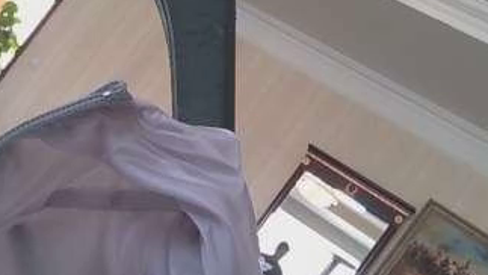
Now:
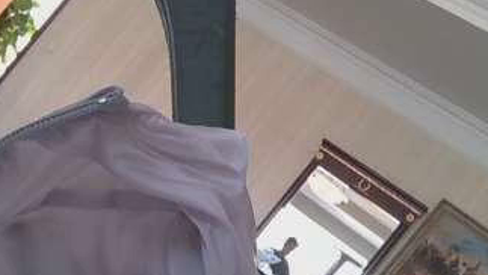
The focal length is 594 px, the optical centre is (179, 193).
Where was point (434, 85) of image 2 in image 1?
[416, 86]
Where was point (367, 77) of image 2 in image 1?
[351, 81]
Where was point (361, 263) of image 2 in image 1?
[354, 265]
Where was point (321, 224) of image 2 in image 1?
[312, 227]
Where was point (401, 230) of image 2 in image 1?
[390, 232]
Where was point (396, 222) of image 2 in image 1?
[385, 224]
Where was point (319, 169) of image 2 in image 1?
[306, 175]
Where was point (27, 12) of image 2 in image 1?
[10, 29]
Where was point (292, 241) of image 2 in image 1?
[284, 245]
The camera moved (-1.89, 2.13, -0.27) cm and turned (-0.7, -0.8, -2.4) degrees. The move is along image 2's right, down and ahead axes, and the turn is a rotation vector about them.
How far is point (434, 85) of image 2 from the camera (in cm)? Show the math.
In image 1: (416, 86)
Lens distortion: small
Corrected for the turn = (416, 86) rotated by (0.7, 0.8, 2.4) degrees = (431, 88)
Parallax in x = 431 − 434 = -3 px, too small to triangulate
Depth by eye ≈ 354.1 cm
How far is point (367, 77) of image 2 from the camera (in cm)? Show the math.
In image 1: (351, 81)
Lens distortion: small
Corrected for the turn = (351, 81) rotated by (0.7, 0.8, 2.4) degrees = (365, 81)
Parallax in y = 81 − 77 = 4 px, too small to triangulate
Depth by eye ≈ 384.5 cm
